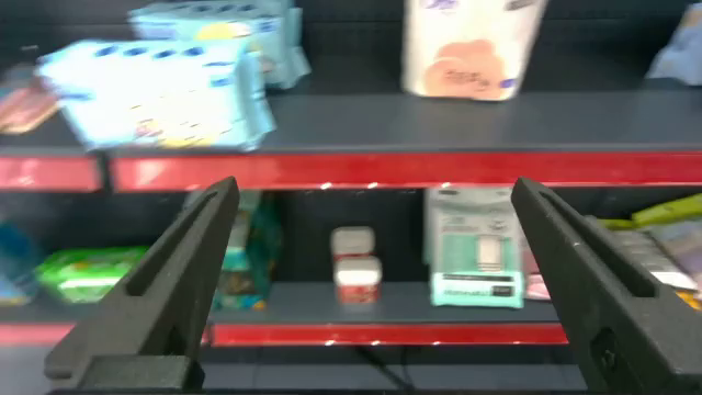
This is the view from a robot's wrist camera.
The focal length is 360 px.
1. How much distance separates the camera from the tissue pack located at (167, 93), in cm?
37.2 centimetres
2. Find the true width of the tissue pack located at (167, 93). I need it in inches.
4.4 inches
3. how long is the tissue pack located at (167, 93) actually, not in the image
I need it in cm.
21.8 centimetres
